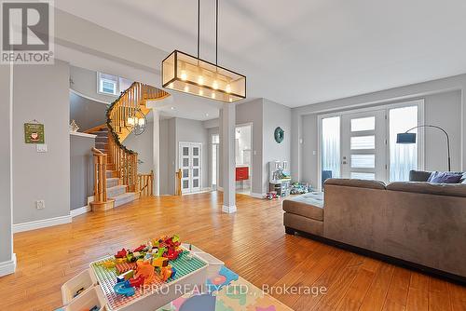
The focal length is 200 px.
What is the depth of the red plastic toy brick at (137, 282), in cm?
103.8
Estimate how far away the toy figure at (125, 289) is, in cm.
99.3
